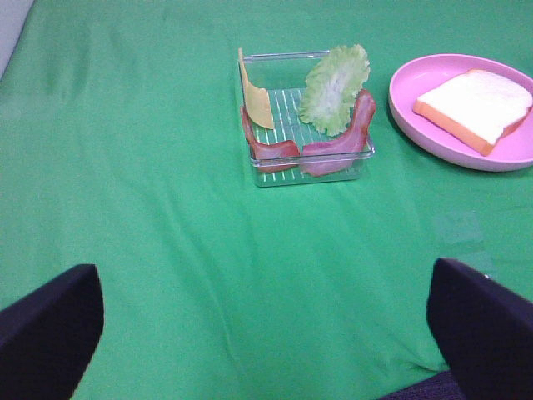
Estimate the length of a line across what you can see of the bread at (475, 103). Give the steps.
Actual span ≈ 10.3 cm
Endpoints: (443, 83), (515, 129)
Span in the image = √((515 - 443)² + (129 - 83)²) = 85 px
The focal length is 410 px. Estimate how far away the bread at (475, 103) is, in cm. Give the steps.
Depth = focal length · actual span / span in the image = 410 · 10.3 / 85 = 49.7 cm
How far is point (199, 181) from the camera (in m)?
0.47
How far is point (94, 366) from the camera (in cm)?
34.0
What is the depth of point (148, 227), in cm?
42.7
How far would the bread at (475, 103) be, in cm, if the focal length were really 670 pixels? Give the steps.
Depth = focal length · actual span / span in the image = 670 · 10.3 / 85 = 81.2 cm
